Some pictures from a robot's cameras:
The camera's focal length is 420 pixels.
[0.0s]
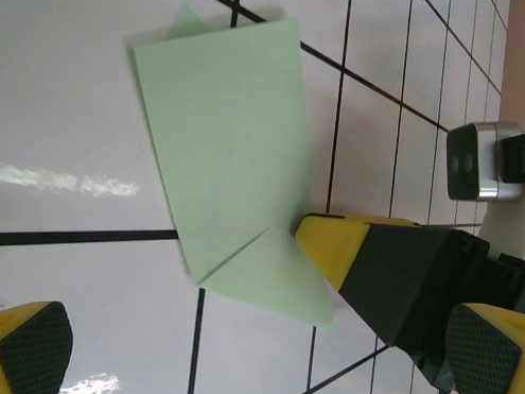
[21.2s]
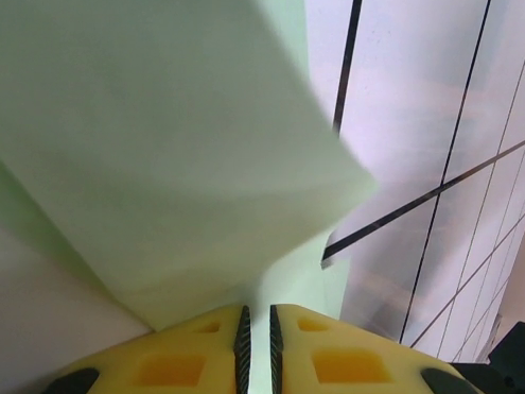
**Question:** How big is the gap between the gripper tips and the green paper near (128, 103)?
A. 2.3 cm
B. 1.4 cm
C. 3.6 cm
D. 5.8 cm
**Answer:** D. 5.8 cm

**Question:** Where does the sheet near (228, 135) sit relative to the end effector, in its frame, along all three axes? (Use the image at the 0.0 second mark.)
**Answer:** left: 1.3 cm / up: 0.3 cm / forward: 10.5 cm

